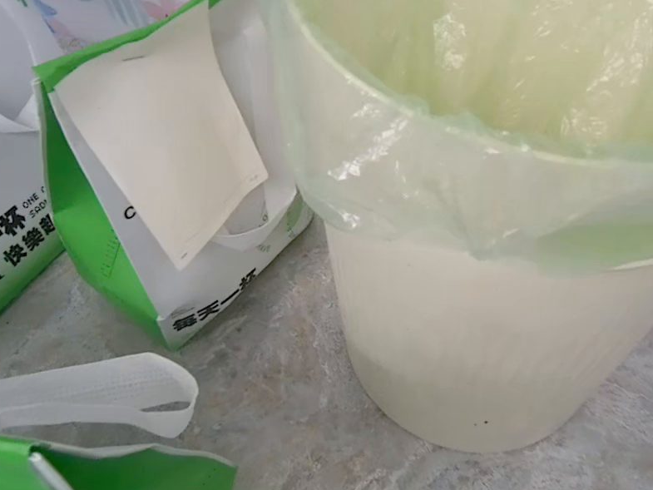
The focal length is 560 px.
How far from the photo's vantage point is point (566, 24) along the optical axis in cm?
36.6

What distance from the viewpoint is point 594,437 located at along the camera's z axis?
417 mm

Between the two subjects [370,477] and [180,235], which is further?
[370,477]

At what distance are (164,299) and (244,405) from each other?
10.7 cm

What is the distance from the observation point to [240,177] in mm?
384

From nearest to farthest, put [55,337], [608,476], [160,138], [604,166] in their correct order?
[604,166] → [160,138] → [608,476] → [55,337]

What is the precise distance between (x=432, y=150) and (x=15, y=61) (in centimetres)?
38.9

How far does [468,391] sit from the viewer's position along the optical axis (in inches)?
13.33

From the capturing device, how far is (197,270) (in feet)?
1.328

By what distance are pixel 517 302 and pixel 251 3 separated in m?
0.230

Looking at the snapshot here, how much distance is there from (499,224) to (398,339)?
17.7cm

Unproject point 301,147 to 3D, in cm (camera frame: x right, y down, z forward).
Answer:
(-0.8, -3.3, 20.8)

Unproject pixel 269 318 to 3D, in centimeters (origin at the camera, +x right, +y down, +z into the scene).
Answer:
(-4.9, 6.2, 50.4)

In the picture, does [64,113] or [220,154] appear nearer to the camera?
[64,113]

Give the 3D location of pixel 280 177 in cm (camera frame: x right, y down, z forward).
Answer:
(-3.2, -4.5, 41.5)

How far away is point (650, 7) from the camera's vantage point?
13.23 inches

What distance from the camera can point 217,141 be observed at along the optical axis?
36.1cm

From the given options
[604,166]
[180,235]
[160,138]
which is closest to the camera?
[604,166]

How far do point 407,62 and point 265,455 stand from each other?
0.950ft

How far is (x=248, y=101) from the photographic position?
0.372m

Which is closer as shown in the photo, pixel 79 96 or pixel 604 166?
pixel 604 166

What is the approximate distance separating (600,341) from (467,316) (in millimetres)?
75

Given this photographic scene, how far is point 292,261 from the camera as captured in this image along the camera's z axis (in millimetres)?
540
